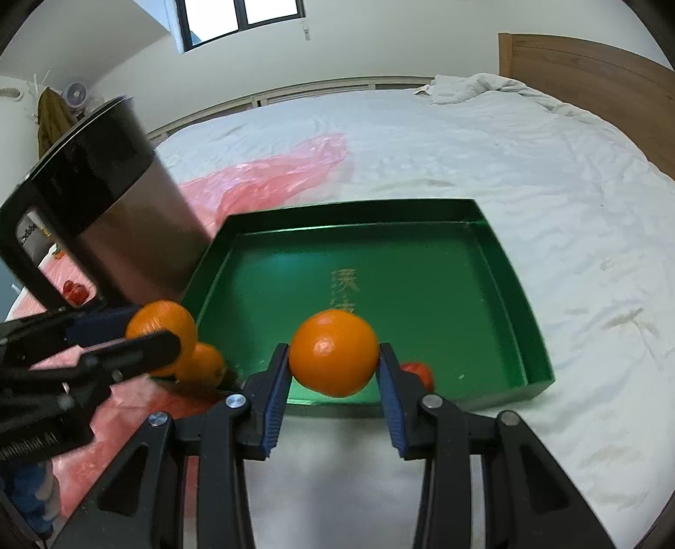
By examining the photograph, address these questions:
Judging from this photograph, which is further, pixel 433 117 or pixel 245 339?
pixel 433 117

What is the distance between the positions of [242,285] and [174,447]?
21.7cm

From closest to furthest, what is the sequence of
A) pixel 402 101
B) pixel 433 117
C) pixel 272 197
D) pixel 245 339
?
pixel 245 339 < pixel 272 197 < pixel 433 117 < pixel 402 101

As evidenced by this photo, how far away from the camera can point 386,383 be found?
0.317 feet

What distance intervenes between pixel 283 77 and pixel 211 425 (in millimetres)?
1976

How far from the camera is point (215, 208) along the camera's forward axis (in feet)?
1.231

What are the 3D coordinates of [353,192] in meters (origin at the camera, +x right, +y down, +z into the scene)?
(0.021, -0.111, 0.352)

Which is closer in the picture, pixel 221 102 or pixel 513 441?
pixel 513 441

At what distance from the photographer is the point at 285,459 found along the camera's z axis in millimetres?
143

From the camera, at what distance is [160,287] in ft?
0.734

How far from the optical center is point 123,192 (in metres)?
0.160

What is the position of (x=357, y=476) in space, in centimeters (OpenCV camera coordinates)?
(1.3, 12.3, 13.0)

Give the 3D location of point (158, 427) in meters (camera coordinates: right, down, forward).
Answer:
(-0.055, 0.046, 0.058)

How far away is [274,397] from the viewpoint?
0.269 feet

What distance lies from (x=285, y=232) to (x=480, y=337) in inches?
9.48

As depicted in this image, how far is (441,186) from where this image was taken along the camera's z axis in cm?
34.7

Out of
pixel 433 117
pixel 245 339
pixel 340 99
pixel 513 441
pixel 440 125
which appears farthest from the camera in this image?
pixel 340 99

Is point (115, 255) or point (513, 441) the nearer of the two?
point (513, 441)

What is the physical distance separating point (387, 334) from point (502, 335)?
3.94 inches

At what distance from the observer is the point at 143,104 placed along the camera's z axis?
1364 millimetres

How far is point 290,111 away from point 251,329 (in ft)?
3.157

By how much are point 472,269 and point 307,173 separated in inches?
9.77

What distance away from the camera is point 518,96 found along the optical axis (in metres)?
0.640
